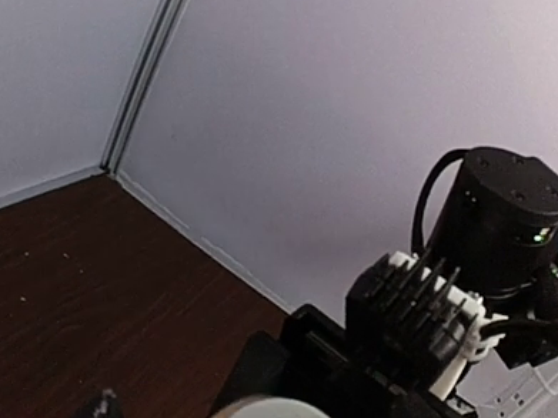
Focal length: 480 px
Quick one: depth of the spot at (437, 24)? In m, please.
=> approx. 0.631 metres
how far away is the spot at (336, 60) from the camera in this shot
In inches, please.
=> approx. 27.7 inches
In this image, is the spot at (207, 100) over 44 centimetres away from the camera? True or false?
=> true
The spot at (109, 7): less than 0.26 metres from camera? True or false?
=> false
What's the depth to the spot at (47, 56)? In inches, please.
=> approx. 23.8 inches
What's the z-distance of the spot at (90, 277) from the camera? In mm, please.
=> approx. 640 millimetres
